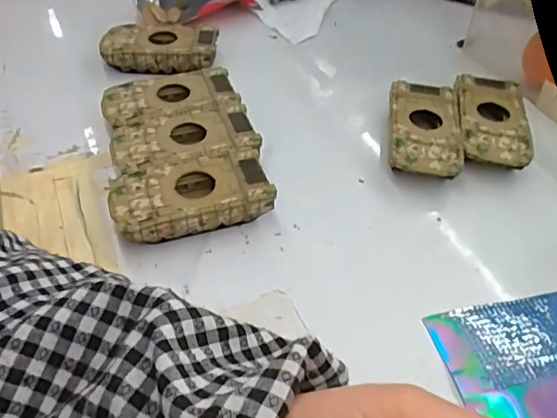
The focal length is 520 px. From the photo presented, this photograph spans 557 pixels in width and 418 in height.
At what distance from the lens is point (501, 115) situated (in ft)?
1.29

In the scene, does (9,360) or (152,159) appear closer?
(9,360)

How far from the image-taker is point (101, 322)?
18.8cm

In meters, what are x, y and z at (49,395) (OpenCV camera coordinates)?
(-0.080, 0.065, 0.181)

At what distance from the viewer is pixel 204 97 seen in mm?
384

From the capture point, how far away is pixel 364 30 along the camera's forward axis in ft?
1.77

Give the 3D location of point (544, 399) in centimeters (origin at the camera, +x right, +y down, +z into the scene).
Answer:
(13.4, 9.6, 26.1)

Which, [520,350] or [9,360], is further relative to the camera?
[520,350]

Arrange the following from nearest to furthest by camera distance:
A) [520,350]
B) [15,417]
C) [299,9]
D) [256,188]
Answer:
[15,417] < [520,350] < [256,188] < [299,9]

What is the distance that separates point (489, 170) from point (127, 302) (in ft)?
0.94

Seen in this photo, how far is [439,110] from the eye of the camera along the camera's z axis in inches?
15.30

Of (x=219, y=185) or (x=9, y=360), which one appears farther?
(x=219, y=185)

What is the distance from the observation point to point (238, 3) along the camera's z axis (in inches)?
19.99

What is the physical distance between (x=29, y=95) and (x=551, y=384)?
0.45 meters

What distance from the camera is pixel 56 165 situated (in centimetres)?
36.2

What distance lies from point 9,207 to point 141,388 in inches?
9.04

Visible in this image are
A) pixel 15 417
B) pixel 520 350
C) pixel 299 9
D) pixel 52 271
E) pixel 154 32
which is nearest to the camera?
pixel 15 417

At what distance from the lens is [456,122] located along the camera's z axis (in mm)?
378

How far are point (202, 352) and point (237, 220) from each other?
150 mm

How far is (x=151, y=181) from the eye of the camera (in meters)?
0.32

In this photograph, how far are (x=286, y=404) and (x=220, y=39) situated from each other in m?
0.37

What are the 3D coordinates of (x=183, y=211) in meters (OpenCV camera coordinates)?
(-0.057, 0.001, 0.310)

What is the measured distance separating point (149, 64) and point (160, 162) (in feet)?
0.45
